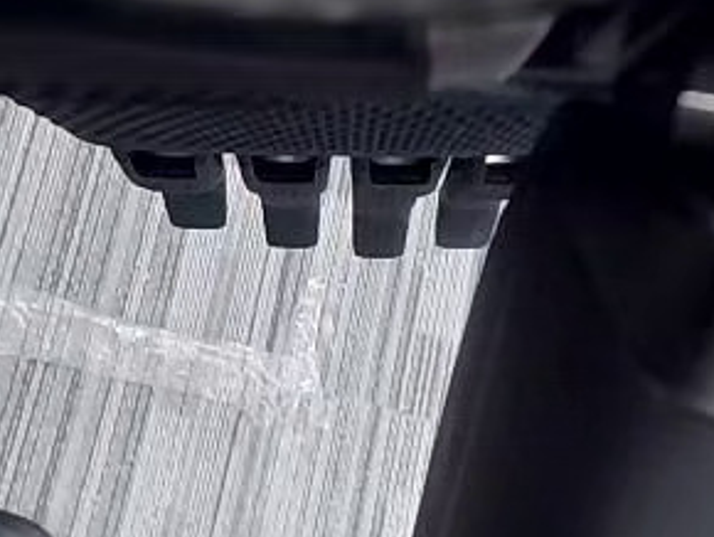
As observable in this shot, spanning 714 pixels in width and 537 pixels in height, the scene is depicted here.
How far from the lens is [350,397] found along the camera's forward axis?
2.152 feet

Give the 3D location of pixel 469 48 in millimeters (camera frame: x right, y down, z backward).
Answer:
(7, -14, -49)

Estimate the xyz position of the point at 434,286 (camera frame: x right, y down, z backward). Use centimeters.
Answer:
(7.5, 1.9, -70.8)

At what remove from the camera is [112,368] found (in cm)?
58.7

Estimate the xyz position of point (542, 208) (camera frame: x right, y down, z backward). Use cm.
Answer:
(1.3, -0.4, -5.1)

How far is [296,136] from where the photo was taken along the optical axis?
0.07 m

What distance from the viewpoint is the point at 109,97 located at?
62mm

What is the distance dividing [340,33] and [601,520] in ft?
0.11

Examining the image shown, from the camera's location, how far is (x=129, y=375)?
591 millimetres

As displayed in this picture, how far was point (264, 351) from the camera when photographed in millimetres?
635

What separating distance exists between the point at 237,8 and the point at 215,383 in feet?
1.94

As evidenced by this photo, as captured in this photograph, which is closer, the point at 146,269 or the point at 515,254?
the point at 515,254

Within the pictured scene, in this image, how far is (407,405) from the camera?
0.67 metres

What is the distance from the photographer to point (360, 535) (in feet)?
2.08

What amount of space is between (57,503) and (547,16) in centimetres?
59.7

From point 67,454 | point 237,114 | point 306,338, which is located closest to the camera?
point 237,114

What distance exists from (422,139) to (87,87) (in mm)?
29

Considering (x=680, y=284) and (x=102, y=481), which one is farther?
(x=102, y=481)

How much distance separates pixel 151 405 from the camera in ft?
1.95

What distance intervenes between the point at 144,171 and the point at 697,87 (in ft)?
0.28

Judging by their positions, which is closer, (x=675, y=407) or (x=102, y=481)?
(x=675, y=407)

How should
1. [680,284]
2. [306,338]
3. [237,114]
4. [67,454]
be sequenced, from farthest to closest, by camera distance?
[306,338] > [67,454] > [237,114] > [680,284]
